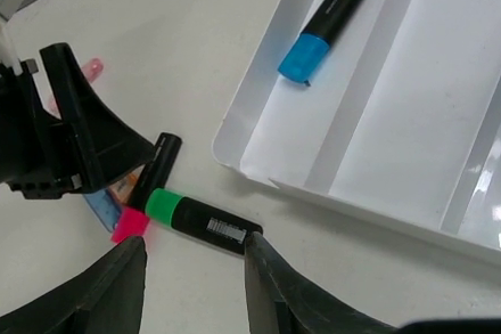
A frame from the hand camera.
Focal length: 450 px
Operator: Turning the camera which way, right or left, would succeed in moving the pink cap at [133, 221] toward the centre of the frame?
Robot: left
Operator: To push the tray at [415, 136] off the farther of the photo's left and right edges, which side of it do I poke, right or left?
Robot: right
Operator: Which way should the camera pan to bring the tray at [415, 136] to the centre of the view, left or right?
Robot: right
